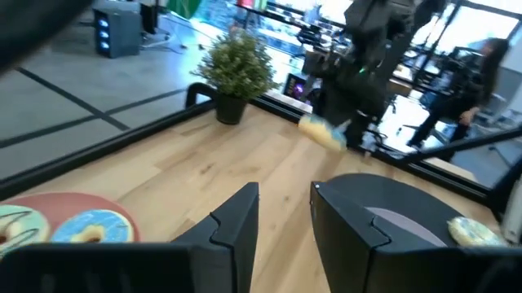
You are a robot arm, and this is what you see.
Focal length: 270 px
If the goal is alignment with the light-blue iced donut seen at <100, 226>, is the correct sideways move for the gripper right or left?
left

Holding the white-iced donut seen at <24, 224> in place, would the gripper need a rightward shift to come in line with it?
nope

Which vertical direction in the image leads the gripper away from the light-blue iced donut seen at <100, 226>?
up

